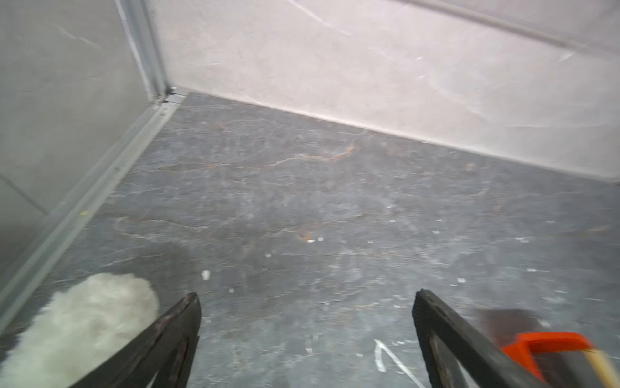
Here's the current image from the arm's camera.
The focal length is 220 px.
What distance is the white plush toy seen at (x=90, y=315) from the camera at? Tell me briefly.
=> Maybe 0.137 meters.
How far from the camera would you say the spot at pixel (x=368, y=365) is? Tell me briefly.
=> 0.222 meters, roughly.
Find the depth of the spot at pixel (x=250, y=207). Tell me briefly.
=> Looks like 0.310 meters.
